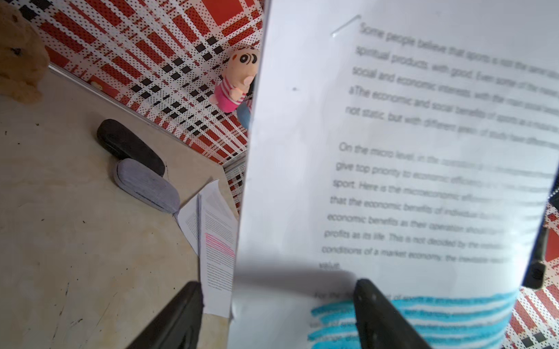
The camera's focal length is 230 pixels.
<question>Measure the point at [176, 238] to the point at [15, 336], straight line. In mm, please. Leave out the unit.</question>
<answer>293</answer>
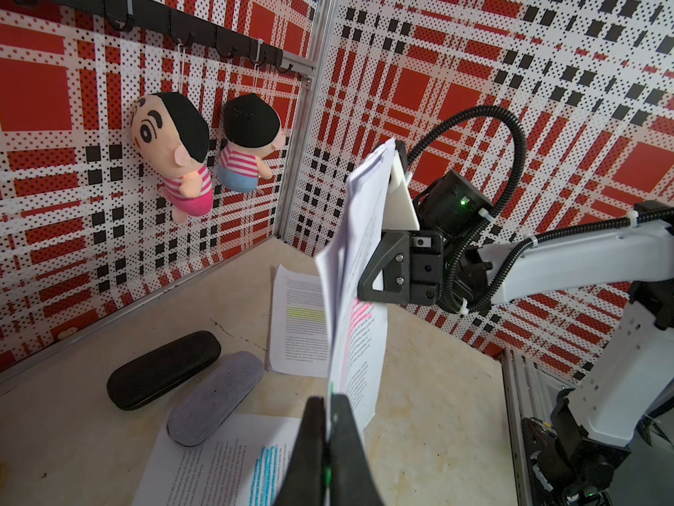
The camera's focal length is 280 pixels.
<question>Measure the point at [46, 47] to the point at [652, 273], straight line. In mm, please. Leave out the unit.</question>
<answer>699</answer>
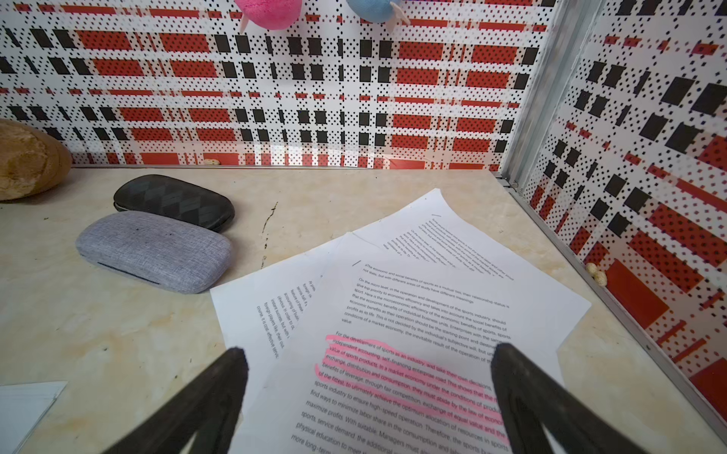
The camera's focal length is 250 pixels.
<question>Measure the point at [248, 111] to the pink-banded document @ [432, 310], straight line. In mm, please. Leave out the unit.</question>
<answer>437</answer>
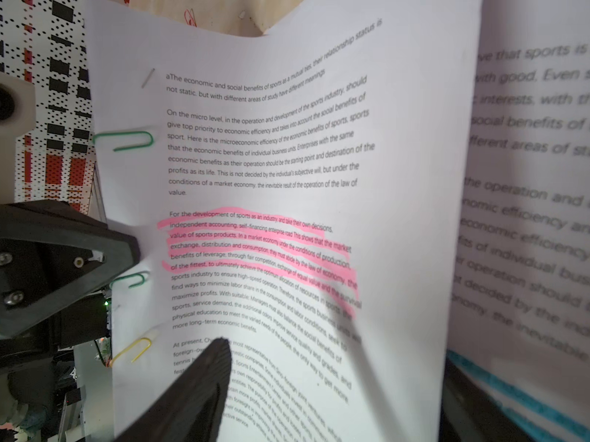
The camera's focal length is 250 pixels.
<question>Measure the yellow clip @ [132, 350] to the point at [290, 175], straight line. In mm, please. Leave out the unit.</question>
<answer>139</answer>
